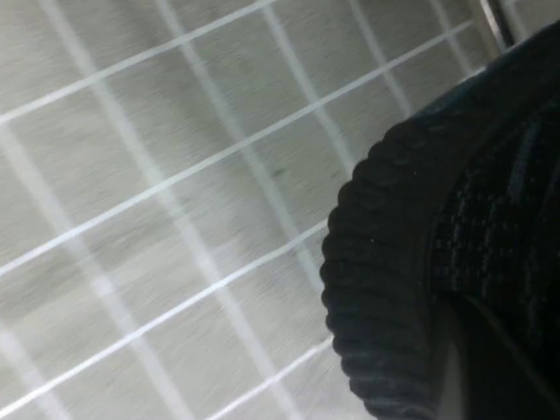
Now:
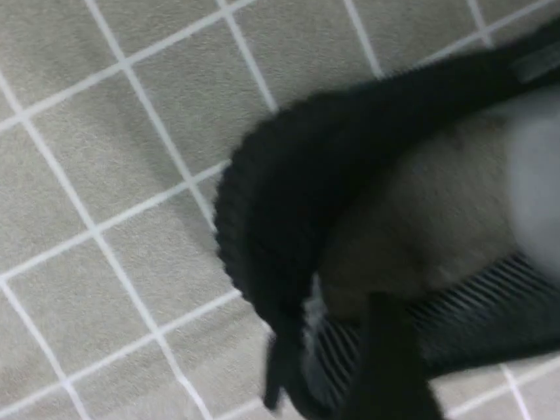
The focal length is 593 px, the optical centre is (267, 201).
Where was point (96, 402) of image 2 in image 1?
out of view
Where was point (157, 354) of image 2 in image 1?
out of view
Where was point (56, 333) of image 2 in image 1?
out of view
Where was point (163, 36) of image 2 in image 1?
out of view
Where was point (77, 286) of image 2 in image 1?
out of view
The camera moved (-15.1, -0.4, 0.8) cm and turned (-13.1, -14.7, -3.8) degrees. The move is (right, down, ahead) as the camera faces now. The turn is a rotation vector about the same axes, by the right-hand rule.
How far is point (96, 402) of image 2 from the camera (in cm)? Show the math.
Same point in image 1: out of view, so can't triangulate
Estimated depth ≈ 24.2 cm
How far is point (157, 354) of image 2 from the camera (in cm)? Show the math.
Same point in image 1: out of view, so can't triangulate
Estimated depth ≈ 24.0 cm
